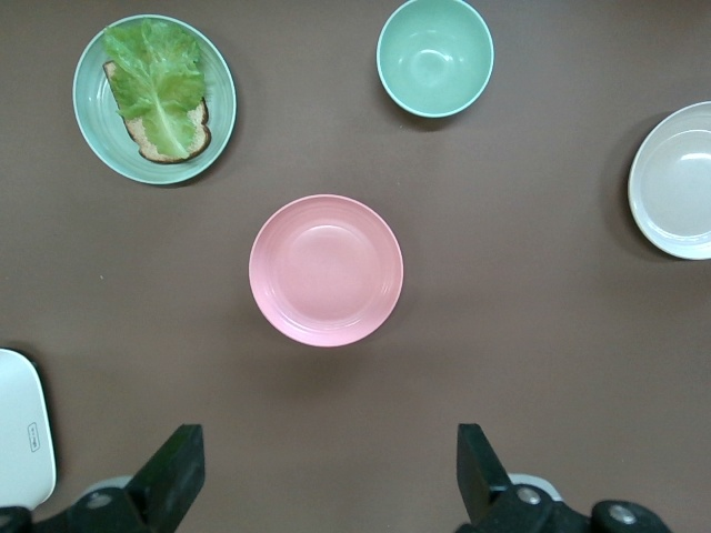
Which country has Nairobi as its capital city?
Nairobi is the capital of Kenya.
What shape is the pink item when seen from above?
The pink item is round.
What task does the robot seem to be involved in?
Making a sandwich
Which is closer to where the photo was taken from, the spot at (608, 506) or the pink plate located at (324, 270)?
spot at (608, 506)
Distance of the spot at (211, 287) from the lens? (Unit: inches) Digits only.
22.8
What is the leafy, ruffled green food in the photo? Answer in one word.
Lettuce
